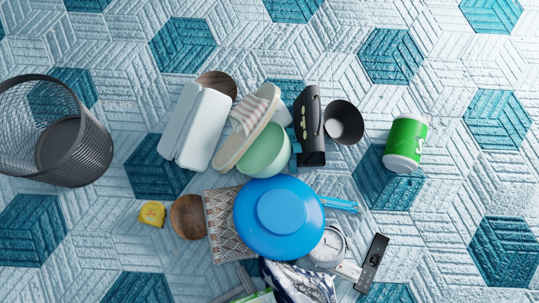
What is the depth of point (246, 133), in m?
0.939
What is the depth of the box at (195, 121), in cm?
98.0
